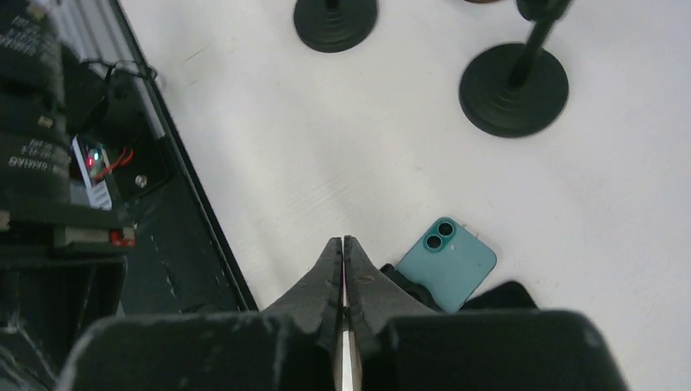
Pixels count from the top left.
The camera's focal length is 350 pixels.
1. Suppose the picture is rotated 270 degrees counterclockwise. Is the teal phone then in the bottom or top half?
bottom
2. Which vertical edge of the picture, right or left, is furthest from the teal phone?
left
